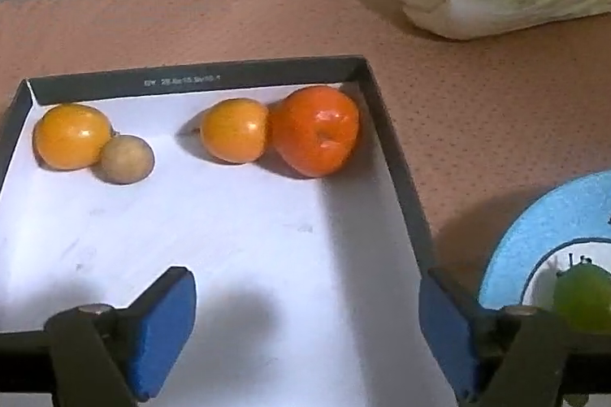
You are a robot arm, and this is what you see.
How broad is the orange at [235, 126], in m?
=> 0.032 m
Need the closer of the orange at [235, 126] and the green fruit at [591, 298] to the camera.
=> The green fruit
